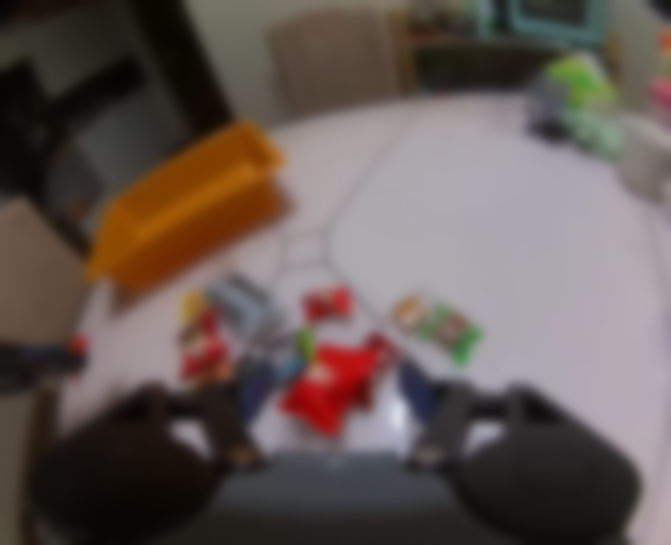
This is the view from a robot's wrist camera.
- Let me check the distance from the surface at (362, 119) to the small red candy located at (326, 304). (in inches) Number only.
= 15.5
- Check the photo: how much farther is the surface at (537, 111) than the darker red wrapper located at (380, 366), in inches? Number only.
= 4.9
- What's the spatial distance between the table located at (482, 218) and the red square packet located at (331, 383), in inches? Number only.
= 8.8
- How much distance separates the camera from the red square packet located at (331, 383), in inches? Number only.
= 7.3
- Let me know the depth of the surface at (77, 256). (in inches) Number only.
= 30.4
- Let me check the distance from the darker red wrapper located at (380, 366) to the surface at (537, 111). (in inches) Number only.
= 16.8
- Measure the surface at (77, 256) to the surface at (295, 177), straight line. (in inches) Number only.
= 34.4
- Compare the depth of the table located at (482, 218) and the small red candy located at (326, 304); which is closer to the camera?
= small red candy
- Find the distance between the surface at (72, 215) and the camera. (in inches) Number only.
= 62.7
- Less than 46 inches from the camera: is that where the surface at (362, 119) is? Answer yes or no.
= Yes.
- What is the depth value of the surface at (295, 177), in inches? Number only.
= 16.1
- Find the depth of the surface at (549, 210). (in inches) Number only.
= 10.7
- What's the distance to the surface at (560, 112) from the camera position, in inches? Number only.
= 12.0
